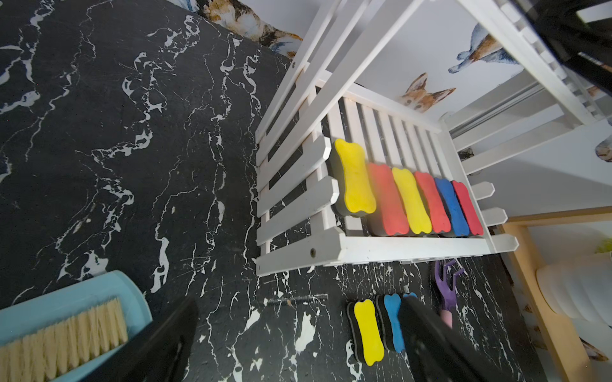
How far above or below the gripper's pointing line is the brush at <64, 354> in the wrist camera image? Give it in cm. Round it. down: 10 cm
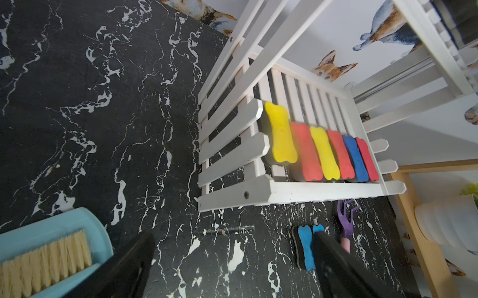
How far above or below the gripper's pointing line is the brush at <47, 265> in the wrist camera image? Give it in cm. Round it. down: 9 cm
